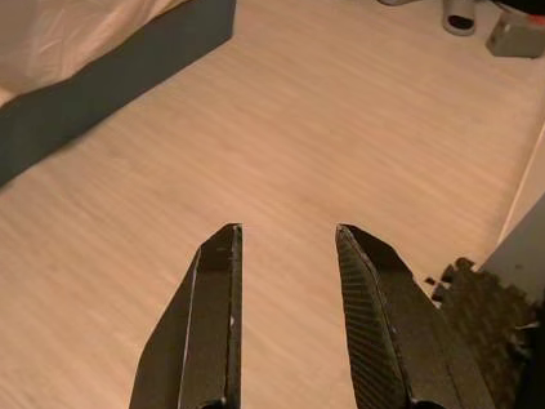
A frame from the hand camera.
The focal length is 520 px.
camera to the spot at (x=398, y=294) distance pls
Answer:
8.6cm
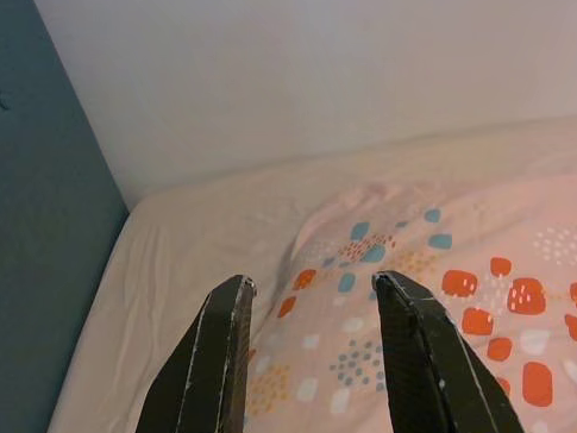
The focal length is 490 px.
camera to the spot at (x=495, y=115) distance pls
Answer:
92.7cm
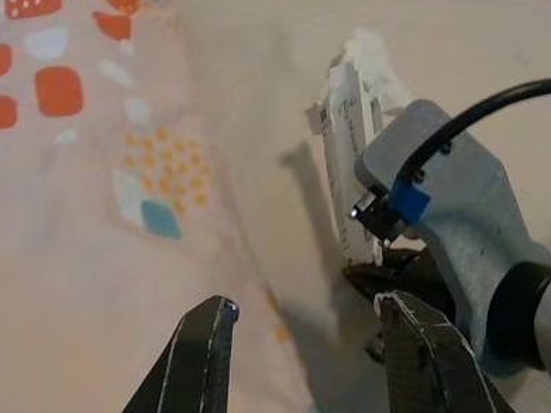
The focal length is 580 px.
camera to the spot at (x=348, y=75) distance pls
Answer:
41.8cm
